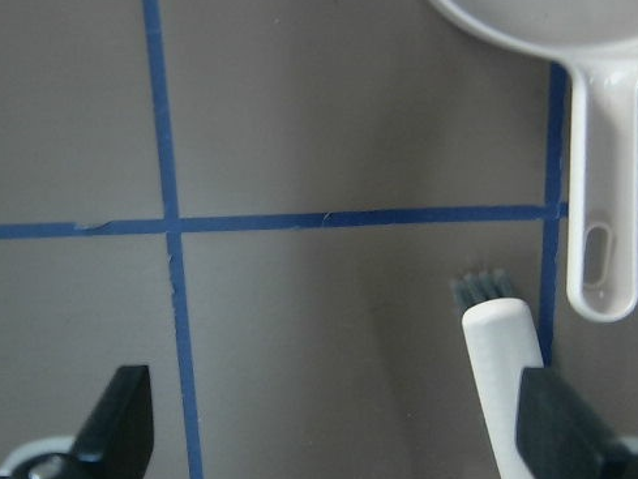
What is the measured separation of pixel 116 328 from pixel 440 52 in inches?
10.59

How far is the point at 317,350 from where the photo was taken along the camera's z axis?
1.295 feet

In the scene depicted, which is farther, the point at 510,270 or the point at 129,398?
the point at 510,270

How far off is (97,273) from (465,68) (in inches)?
10.38

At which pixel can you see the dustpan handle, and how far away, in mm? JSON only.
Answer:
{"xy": [602, 191], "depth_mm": 313}

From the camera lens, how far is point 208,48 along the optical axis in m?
0.358

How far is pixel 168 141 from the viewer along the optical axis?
365 millimetres

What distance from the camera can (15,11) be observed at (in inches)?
13.78

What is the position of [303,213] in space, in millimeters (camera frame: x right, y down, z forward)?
(-10, -16, 381)

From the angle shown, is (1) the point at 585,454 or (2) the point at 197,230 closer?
(1) the point at 585,454

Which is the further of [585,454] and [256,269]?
[256,269]

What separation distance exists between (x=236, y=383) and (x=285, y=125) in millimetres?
171

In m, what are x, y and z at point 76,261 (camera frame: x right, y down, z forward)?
(-0.157, 0.014, 0.383)

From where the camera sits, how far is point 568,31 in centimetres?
36.7

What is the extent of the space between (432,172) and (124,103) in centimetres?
19.3

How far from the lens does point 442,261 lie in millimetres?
386

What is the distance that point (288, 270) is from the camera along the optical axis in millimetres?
387

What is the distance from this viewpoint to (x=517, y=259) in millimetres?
386
